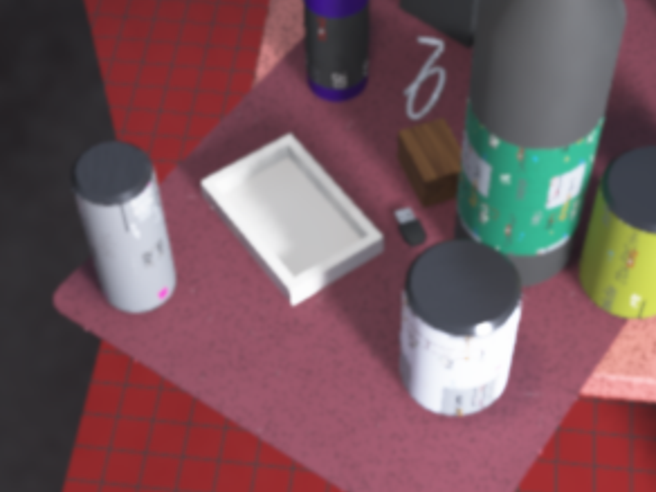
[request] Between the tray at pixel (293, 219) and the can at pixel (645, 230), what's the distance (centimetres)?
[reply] 27.0 centimetres
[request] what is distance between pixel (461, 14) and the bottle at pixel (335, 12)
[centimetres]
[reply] 13.4 centimetres
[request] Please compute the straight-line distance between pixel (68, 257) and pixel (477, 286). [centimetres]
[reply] 101.6 centimetres
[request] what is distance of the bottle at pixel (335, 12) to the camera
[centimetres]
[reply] 97.5 centimetres
